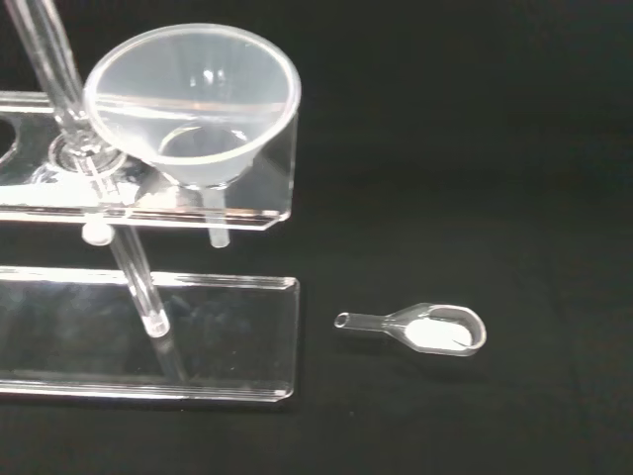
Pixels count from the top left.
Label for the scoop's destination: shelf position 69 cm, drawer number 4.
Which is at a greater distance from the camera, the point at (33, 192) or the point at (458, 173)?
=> the point at (458, 173)
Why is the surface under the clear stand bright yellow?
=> The surface under the stand is black, not yellow.
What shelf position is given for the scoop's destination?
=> The shelf position given is 69 cm.
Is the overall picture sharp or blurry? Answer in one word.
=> Blurry
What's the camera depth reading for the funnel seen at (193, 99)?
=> ~30.0 cm
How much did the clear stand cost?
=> Can't tell from the photo.
